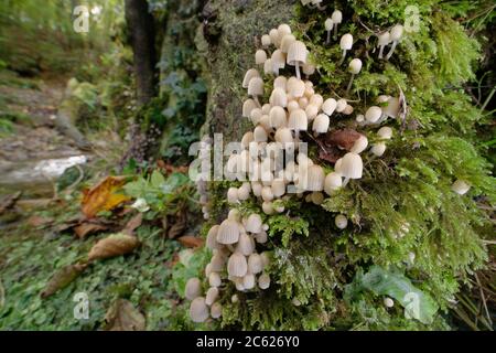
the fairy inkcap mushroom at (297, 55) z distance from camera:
217 millimeters.
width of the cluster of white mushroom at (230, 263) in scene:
43 millimeters.
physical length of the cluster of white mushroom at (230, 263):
70 millimeters.
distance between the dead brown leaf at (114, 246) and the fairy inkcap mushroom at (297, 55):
300 millimeters.
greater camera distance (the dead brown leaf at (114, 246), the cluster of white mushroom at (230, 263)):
The dead brown leaf.
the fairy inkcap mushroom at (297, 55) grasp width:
11 millimeters.
